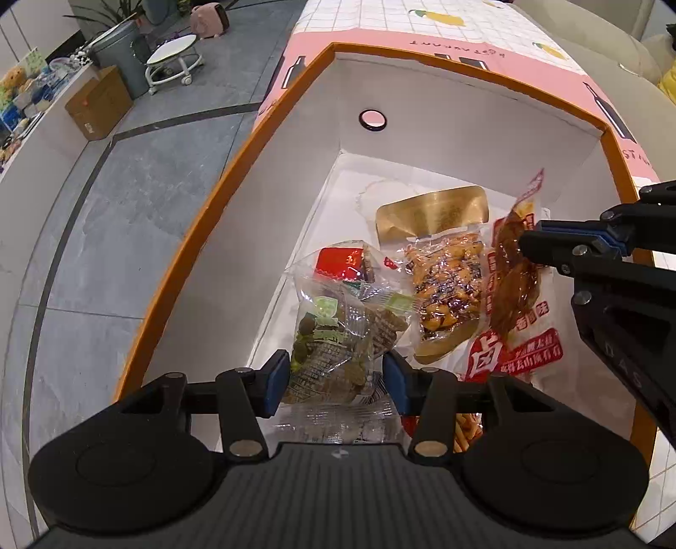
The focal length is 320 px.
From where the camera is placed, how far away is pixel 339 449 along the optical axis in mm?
60

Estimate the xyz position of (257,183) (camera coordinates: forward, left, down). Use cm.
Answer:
(14.8, 4.1, -4.9)

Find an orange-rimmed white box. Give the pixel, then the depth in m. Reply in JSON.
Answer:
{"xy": [270, 178], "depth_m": 0.160}

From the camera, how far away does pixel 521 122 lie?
7.03 inches

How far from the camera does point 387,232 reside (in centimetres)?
22.4

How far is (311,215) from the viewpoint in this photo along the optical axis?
0.243m

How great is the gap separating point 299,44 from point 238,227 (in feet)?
1.411

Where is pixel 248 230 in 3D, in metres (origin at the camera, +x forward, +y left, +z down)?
(0.154, 0.046, -0.026)

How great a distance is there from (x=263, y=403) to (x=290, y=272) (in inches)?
5.43

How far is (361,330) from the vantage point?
0.483 feet

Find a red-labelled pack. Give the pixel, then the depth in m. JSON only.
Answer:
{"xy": [342, 261], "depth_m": 0.178}

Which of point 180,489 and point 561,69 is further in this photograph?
point 561,69

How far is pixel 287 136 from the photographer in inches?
6.45

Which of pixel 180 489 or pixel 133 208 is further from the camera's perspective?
pixel 133 208

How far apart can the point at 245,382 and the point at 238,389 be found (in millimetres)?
13

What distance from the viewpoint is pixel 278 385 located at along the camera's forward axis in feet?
0.376

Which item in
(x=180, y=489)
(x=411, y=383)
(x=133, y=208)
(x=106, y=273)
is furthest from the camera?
(x=133, y=208)

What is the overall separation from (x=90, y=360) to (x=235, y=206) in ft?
2.588

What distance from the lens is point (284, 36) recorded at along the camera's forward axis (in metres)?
1.191
